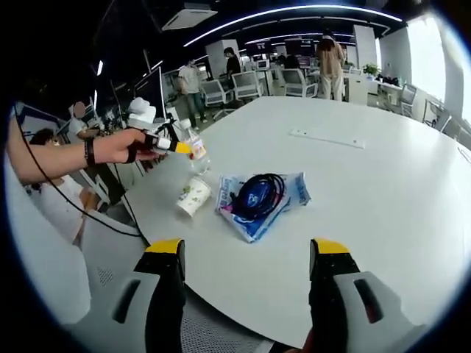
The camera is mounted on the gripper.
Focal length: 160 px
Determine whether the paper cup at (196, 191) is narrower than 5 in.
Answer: yes
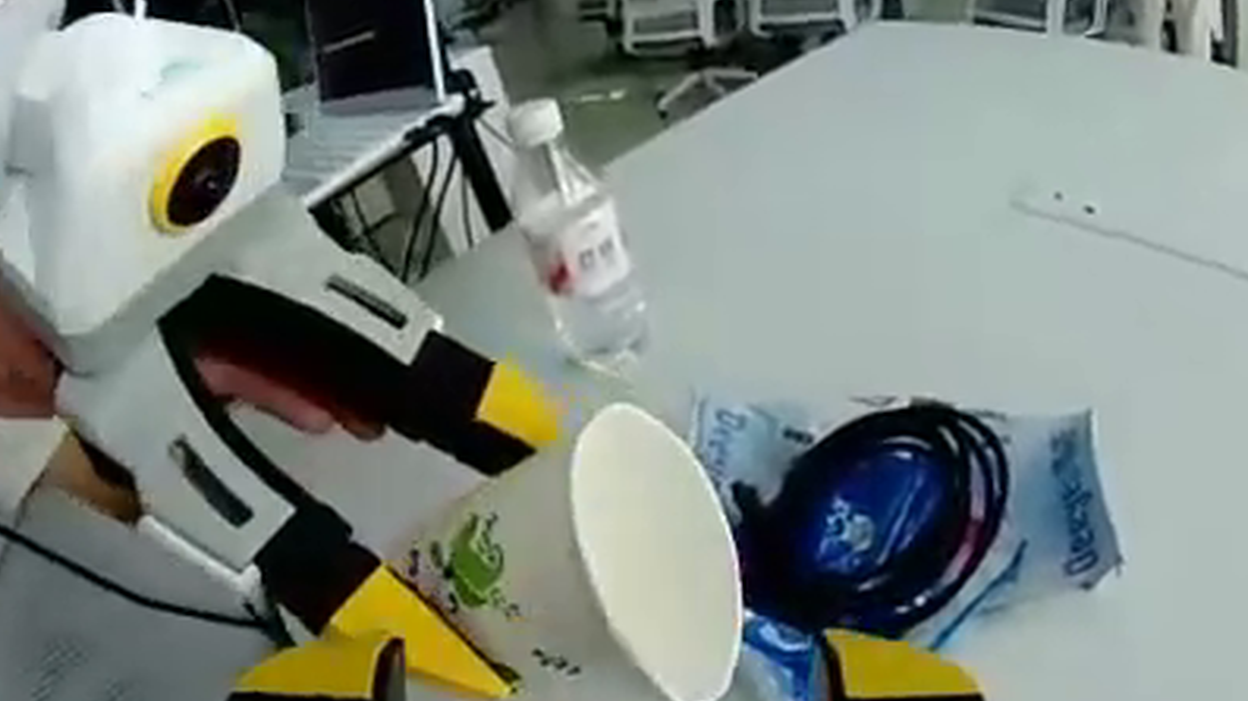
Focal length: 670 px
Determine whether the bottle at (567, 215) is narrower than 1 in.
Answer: no
